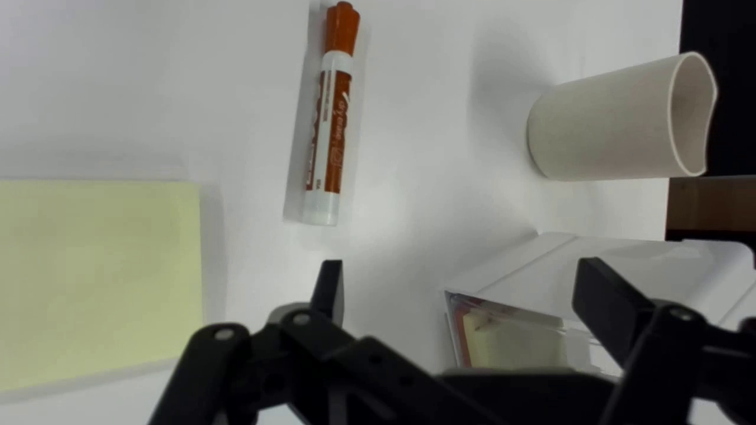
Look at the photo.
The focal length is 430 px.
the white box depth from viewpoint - 27.1 centimetres
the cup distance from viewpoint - 28.2 centimetres
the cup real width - 7.4 centimetres
